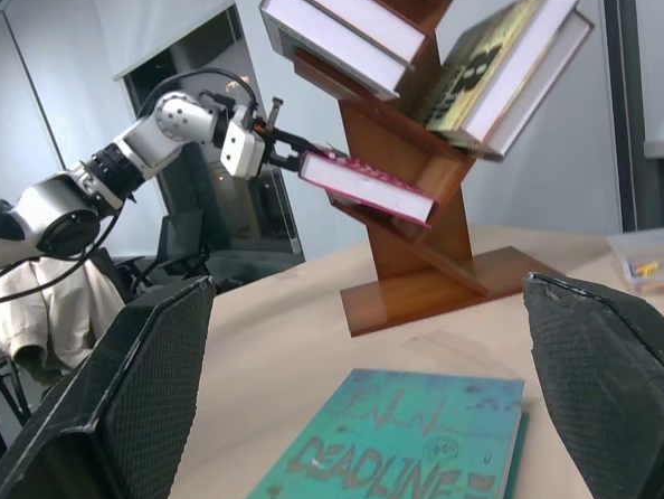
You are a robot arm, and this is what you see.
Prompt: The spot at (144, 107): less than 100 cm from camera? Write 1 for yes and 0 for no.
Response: 1

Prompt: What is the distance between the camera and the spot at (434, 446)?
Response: About 30.7 cm from the camera.

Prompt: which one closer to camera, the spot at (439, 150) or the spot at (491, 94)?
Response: It looks like the spot at (491, 94) is nearer.

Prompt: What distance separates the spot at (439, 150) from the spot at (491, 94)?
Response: Just about 12.9 cm.

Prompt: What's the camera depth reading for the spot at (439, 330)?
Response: I'd estimate 52.4 cm.

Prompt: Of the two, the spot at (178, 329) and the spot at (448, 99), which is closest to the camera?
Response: The spot at (178, 329), I think.

